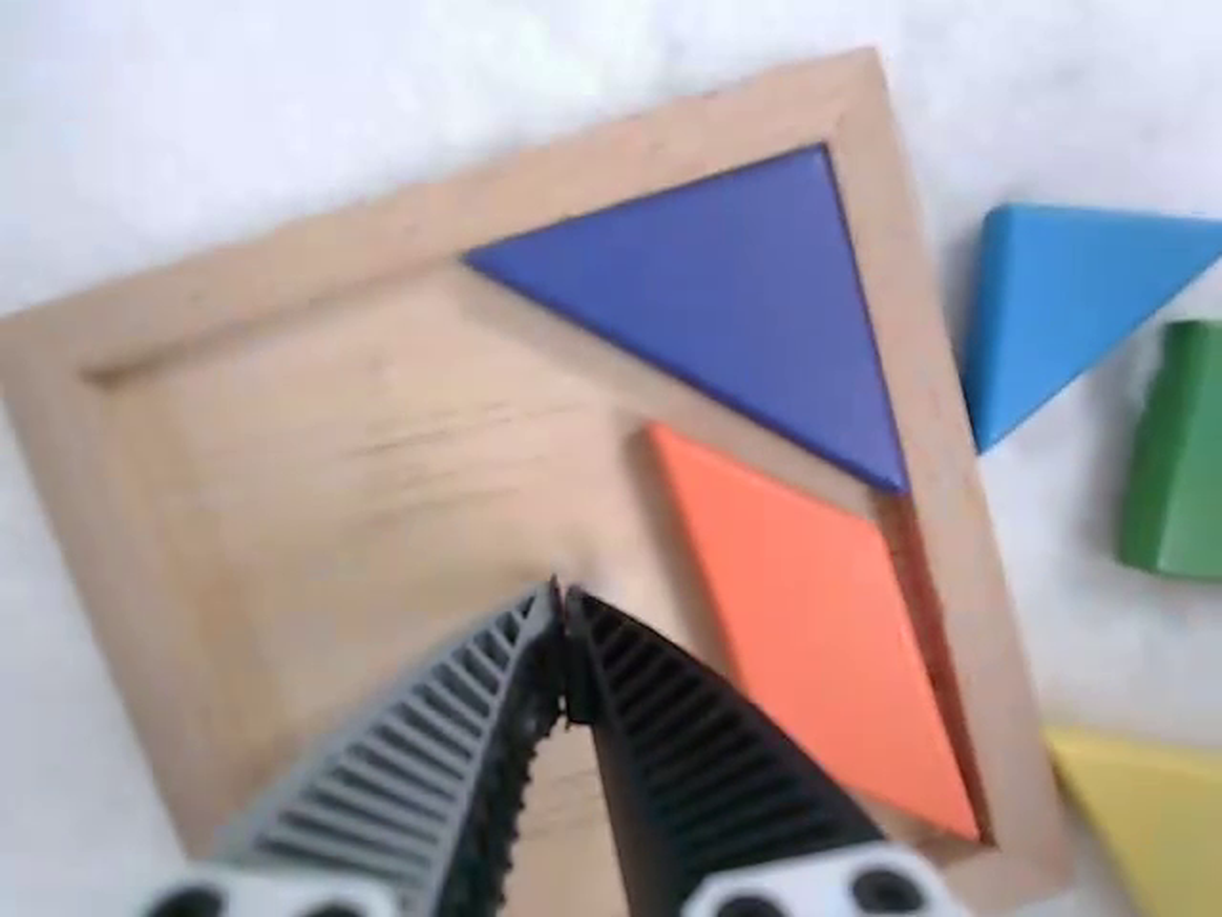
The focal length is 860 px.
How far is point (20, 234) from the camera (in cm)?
11.8
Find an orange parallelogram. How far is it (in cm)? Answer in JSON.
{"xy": [814, 642], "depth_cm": 12.0}
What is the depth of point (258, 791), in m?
0.125
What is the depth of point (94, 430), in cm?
11.4
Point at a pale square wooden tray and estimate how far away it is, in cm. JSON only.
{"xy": [478, 218], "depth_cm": 11.1}
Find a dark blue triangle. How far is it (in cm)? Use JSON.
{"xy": [736, 298], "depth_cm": 11.3}
